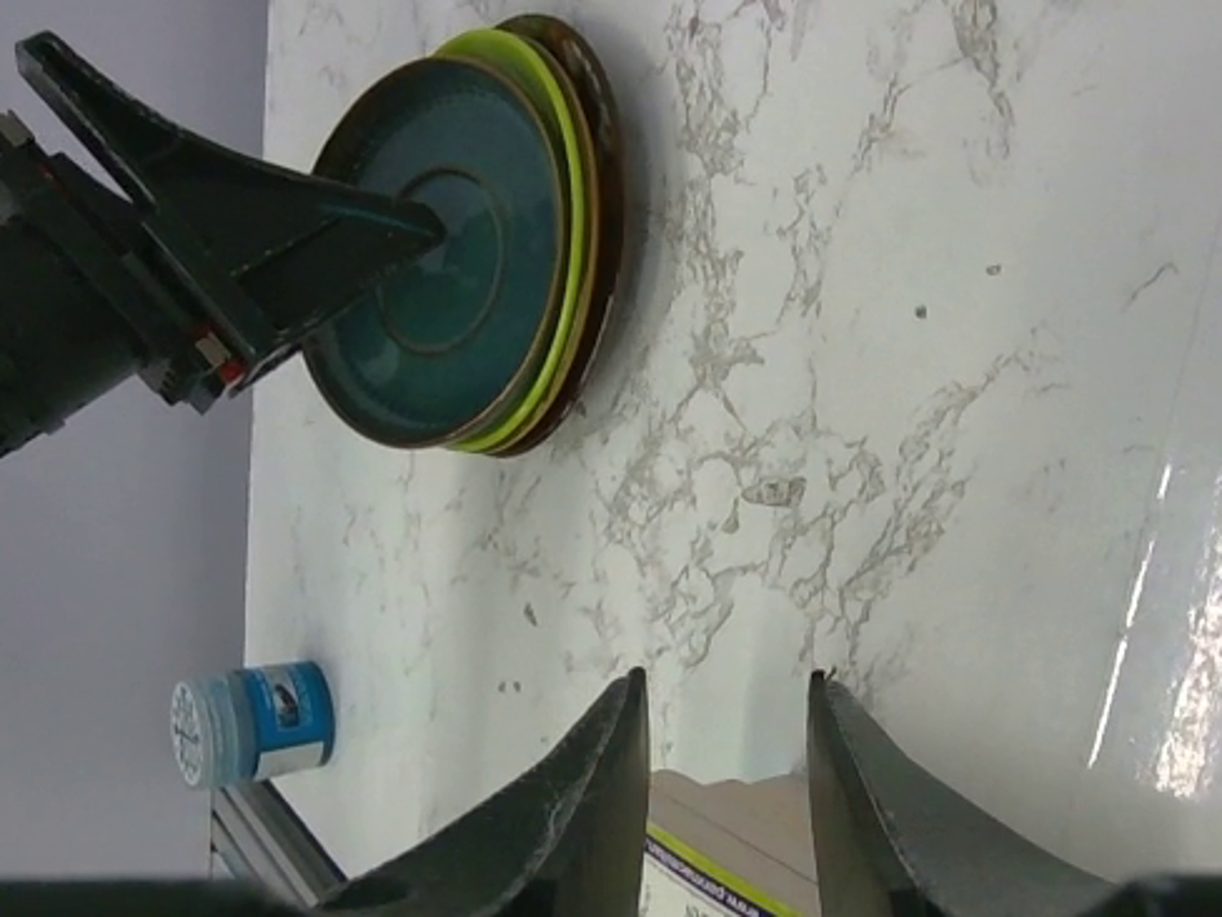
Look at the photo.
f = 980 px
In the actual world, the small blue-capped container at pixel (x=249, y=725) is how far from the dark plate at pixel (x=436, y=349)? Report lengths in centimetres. 28.0
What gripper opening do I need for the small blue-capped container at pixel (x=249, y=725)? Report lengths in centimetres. 6.0
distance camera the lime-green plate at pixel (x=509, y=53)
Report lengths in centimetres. 33.6
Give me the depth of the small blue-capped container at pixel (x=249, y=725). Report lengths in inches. 20.9
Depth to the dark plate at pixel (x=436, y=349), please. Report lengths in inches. 14.6
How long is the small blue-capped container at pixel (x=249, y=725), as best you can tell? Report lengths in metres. 0.084
